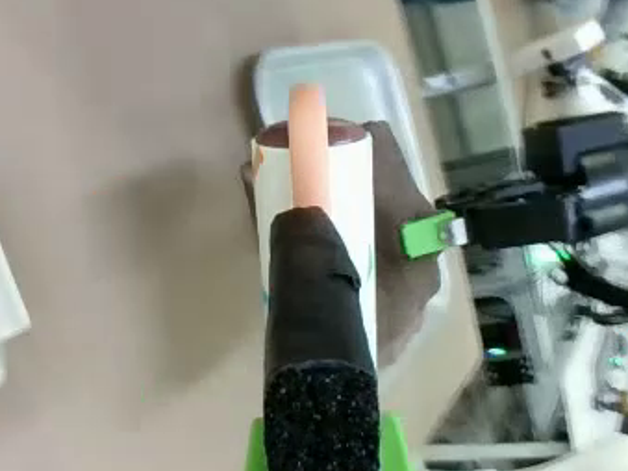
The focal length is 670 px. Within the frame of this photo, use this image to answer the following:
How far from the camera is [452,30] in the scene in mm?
3530

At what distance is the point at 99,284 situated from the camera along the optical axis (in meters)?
0.443

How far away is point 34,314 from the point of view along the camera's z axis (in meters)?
0.396

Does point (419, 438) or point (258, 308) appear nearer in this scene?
point (258, 308)

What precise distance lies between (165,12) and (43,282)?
0.857ft

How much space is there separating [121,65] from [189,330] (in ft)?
0.696

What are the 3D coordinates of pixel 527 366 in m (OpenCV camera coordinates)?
(0.711, 0.429, 2.123)

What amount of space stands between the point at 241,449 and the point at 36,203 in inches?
10.42

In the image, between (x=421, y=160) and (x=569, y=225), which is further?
(x=421, y=160)

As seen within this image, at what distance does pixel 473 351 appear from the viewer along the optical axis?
1.007 metres

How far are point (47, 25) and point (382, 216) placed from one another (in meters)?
0.270

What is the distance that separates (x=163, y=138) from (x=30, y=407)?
9.29 inches

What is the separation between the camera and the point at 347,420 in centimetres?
10.2

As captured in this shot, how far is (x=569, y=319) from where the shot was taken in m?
2.331

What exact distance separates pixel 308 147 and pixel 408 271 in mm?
253

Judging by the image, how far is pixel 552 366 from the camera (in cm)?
212.5

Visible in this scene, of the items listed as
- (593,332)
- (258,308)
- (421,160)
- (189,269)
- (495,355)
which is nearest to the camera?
(189,269)

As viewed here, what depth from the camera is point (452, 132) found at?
3.034 m

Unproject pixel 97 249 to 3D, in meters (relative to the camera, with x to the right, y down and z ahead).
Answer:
(-0.150, 0.008, 0.448)

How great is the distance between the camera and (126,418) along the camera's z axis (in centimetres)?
44.2

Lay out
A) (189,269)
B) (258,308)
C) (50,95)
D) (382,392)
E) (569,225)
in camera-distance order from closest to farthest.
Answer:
(569,225), (50,95), (189,269), (258,308), (382,392)

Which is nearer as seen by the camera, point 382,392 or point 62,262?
point 62,262

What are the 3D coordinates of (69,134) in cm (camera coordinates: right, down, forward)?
(-16.9, -7.2, 44.2)
